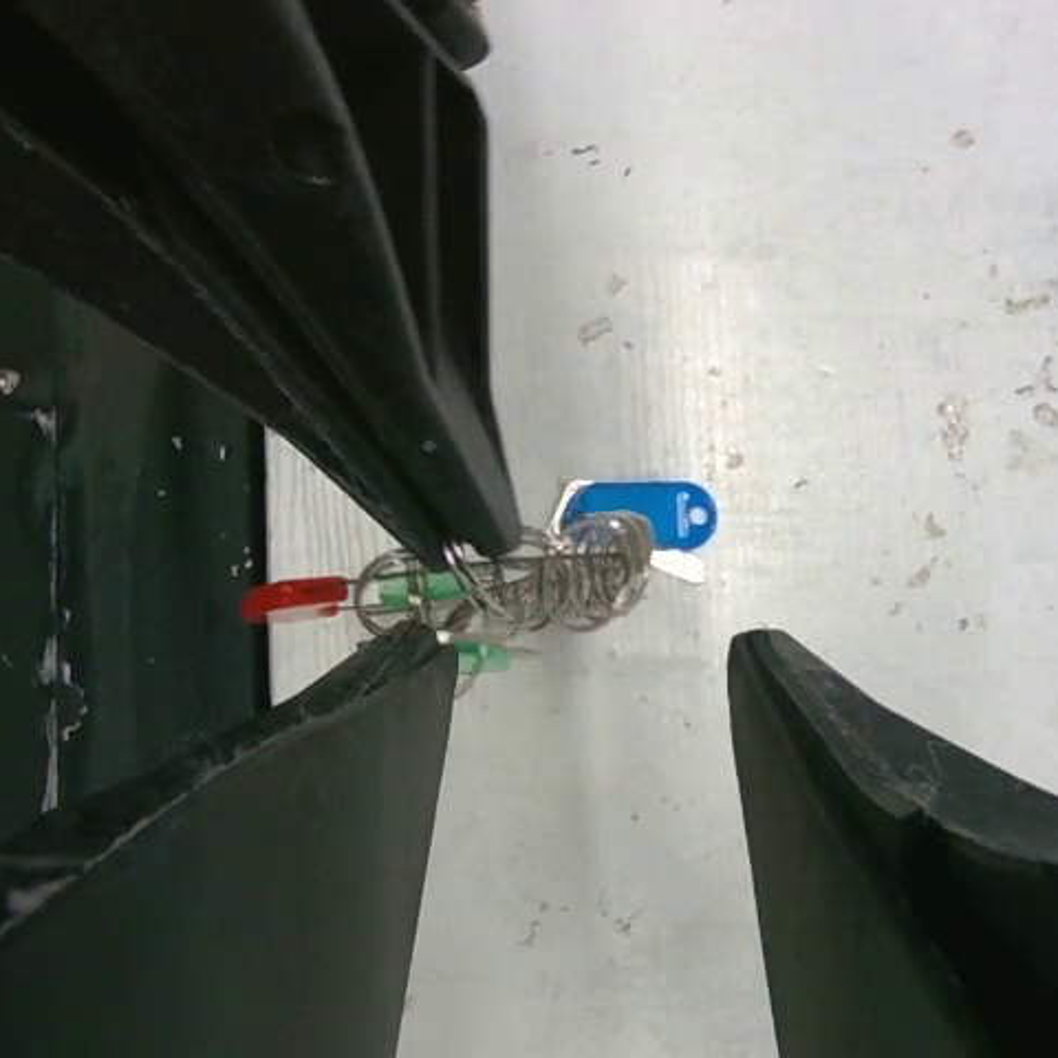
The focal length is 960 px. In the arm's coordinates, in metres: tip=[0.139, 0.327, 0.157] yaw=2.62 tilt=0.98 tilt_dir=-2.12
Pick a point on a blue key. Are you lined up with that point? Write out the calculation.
Blue key: at (673, 505)
Spot straight below the gripper: (578, 637)
Gap right in the image ≈ 0.030 m
Gap up in the image ≈ 0.042 m
Image right, in the arm's axes = (cos(yaw), sin(yaw)) = (cos(2.62), sin(2.62)) = (-0.867, 0.498)
Image up, in the arm's axes = (-sin(yaw), cos(yaw)) = (-0.498, -0.867)
Move = gap right * image right + gap up * image up = 0.030 * (-0.867, 0.498) + 0.042 * (-0.498, -0.867) = (-0.047, -0.021) m
New position = tip + move = (0.139, 0.327) + (-0.047, -0.021) = (0.092, 0.306) m
Length of the move = sqrt((-0.047)^2 + (-0.021)^2) = 0.051 m
Lined up (within 0.02 m)? 0.051 >= 0.02, so no
